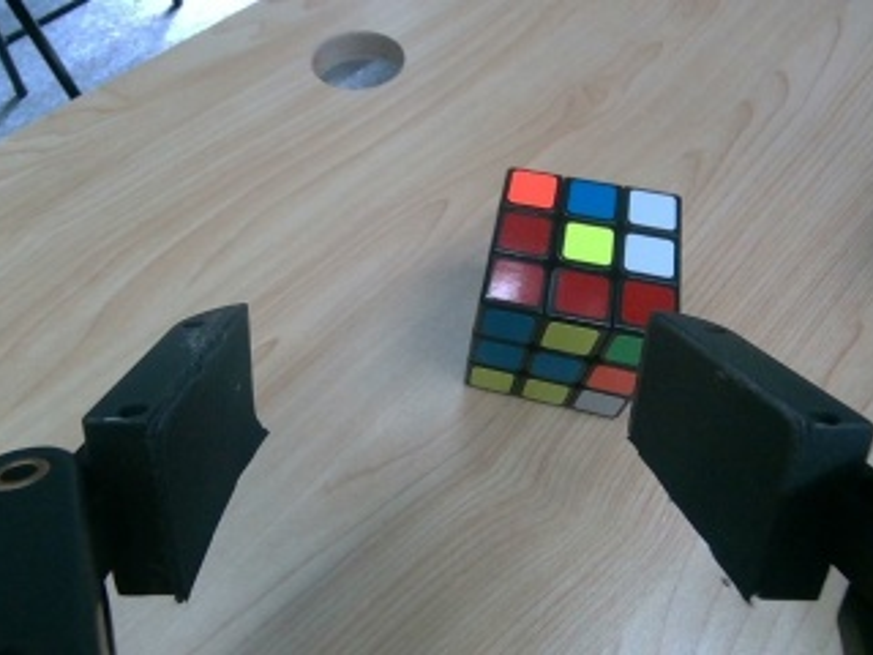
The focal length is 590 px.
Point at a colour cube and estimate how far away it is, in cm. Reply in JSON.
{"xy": [579, 279], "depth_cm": 17.2}
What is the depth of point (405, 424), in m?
0.211
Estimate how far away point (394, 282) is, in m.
0.242
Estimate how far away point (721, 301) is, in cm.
23.3
